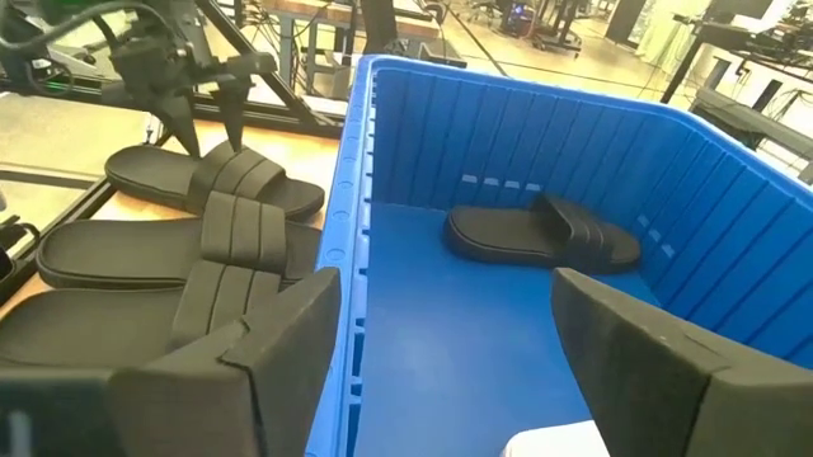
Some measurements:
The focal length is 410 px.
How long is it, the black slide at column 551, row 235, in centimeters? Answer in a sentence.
It's about 26.0 centimeters long.
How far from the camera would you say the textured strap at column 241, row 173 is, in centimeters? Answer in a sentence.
It's 49.3 centimeters away.
